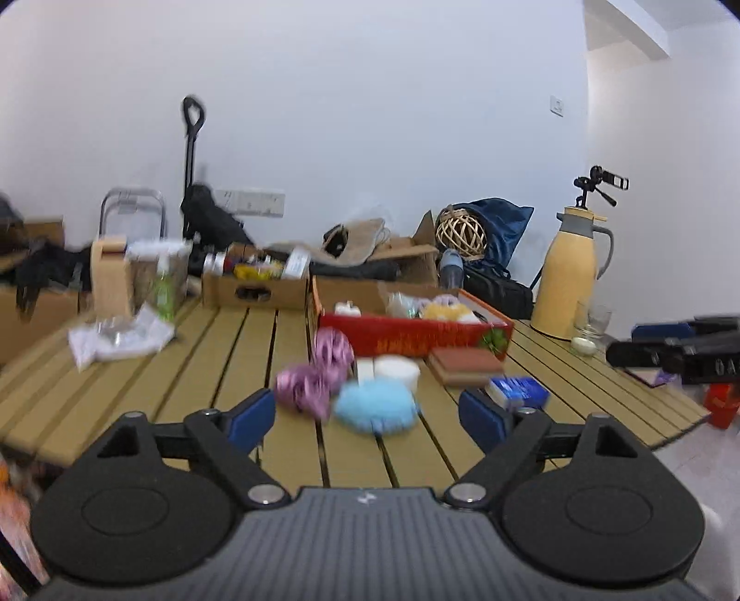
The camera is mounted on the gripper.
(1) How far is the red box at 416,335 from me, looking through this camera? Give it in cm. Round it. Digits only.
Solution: 51
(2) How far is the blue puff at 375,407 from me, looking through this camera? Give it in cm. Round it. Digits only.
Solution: 34
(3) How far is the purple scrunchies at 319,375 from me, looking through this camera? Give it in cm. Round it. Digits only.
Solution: 38
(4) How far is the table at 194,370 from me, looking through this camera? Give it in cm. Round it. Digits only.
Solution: 41
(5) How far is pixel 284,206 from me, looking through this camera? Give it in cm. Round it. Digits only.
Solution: 119
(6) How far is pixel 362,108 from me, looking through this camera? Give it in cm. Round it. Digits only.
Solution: 113
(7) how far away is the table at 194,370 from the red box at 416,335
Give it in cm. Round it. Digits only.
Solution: 32
